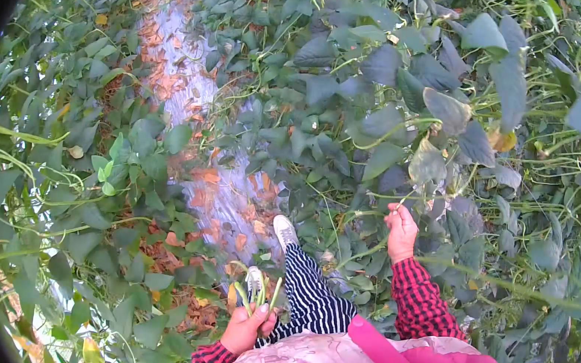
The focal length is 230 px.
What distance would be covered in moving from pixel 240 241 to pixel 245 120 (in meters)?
0.575

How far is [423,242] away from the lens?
573 millimetres

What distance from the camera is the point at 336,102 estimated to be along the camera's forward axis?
72.7cm

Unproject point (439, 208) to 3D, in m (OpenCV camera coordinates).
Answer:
(0.437, 0.079, 0.567)

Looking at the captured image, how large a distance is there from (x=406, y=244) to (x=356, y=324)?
0.252 m

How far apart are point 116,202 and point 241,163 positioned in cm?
59.5

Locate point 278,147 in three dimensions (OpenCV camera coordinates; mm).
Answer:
(-47, -125, 839)

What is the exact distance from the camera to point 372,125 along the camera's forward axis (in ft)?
1.124

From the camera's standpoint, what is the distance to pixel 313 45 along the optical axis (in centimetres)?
51.7

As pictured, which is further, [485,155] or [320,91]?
[320,91]

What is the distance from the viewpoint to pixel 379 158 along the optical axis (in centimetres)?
55.5

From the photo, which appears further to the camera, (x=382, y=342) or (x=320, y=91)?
(x=320, y=91)

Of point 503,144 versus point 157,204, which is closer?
point 503,144

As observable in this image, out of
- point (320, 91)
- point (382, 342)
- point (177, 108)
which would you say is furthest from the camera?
point (177, 108)

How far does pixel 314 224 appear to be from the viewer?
3.455 ft

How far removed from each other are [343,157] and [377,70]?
0.385 meters

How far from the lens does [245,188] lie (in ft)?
3.534

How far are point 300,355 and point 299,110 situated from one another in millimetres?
839

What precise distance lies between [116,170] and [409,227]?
2.324 ft

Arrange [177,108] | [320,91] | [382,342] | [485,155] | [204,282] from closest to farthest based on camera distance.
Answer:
[382,342] → [485,155] → [320,91] → [204,282] → [177,108]

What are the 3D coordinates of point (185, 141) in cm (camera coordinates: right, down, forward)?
(-32.2, -12.0, 63.3)

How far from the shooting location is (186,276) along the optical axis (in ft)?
2.838

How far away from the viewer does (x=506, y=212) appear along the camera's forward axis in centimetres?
30.0
